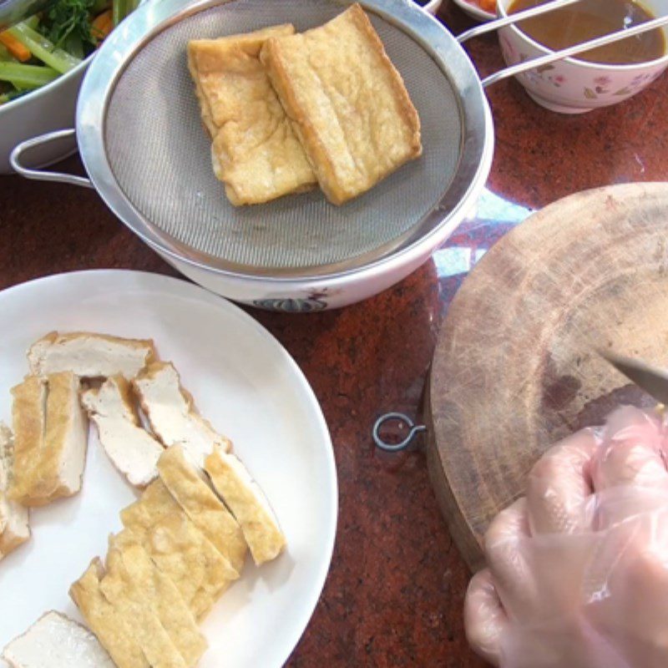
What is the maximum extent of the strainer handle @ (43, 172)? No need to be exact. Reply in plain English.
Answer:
The estimate for the length of the strainer handle @ (43, 172) is 43 mm.
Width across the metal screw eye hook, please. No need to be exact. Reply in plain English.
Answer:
Side to side, the width of the metal screw eye hook is about 20 mm.
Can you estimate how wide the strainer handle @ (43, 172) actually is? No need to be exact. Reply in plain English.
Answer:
Edge to edge, the strainer handle @ (43, 172) spans 27 mm.
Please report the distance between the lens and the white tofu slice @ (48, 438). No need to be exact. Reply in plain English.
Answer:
The range from the camera to the white tofu slice @ (48, 438) is 576 mm.
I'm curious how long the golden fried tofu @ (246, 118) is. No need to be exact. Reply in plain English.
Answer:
The estimate for the length of the golden fried tofu @ (246, 118) is 89 mm.
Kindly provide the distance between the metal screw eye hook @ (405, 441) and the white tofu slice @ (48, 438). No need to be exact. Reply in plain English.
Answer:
From the metal screw eye hook @ (405, 441) to the white tofu slice @ (48, 438) it is 184 mm.
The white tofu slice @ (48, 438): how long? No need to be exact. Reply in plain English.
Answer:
The maximum extent of the white tofu slice @ (48, 438) is roughly 67 mm.
